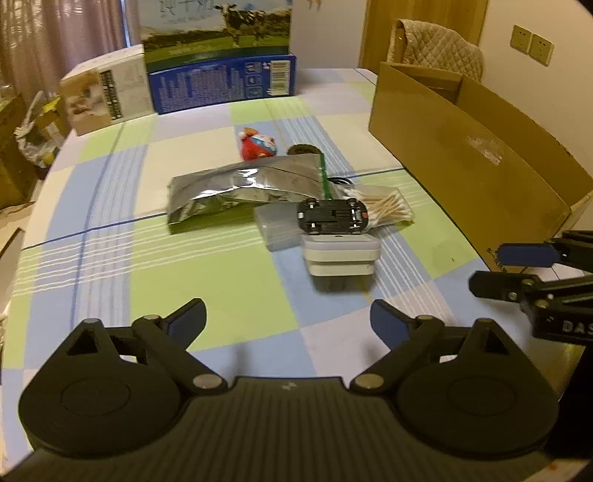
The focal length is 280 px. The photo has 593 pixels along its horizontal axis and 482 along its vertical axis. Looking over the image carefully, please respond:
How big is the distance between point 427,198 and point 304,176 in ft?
0.582

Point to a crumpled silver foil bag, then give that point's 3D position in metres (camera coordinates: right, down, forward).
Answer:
(237, 193), at (-0.049, -0.041, 0.261)

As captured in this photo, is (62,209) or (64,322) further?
(62,209)

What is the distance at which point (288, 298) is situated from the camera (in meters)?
0.239

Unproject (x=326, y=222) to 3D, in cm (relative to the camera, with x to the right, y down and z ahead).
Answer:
(3.3, -1.2, 24.3)

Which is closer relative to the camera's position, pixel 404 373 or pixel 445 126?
pixel 404 373

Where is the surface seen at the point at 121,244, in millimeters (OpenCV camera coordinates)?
(-186, 10, 267)

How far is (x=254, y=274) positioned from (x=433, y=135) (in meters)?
0.268

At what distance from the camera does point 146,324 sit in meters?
0.086

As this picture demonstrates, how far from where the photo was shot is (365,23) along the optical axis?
576 millimetres

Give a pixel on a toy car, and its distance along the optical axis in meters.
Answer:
[333, 216], 0.246 meters

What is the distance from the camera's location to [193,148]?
0.382 metres

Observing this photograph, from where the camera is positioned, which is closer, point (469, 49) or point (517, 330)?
point (517, 330)

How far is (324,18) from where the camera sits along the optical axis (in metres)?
0.772

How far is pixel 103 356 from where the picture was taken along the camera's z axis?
0.060 m

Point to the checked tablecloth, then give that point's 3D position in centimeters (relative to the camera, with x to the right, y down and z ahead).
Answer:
(208, 282), at (-7.5, 4.3, 24.6)

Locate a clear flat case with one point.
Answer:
(276, 228)

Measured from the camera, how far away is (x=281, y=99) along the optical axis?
0.495 metres

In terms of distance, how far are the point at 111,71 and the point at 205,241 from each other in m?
0.387

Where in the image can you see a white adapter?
[341, 256]

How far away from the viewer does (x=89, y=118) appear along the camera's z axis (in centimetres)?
39.8

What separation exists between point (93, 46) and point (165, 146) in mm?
1261
